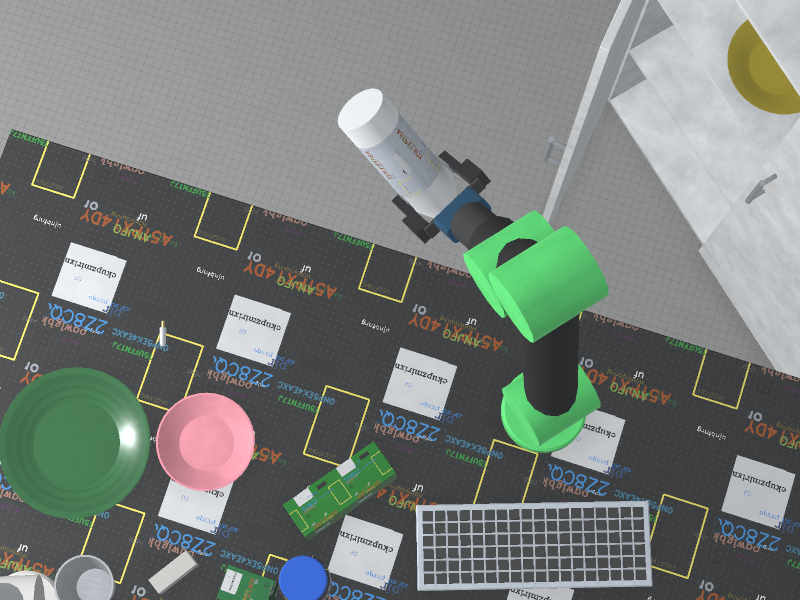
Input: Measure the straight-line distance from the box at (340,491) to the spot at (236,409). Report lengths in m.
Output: 0.23 m
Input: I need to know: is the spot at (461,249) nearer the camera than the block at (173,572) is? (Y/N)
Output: N
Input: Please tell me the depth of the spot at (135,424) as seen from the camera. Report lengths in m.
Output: 2.75 m
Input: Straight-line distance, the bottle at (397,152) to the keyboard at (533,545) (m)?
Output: 0.66 m
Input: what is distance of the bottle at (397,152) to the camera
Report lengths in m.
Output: 2.49 m
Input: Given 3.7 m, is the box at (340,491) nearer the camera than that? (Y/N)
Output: Y
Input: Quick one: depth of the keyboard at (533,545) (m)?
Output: 2.72 m
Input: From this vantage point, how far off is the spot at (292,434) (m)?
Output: 2.76 m
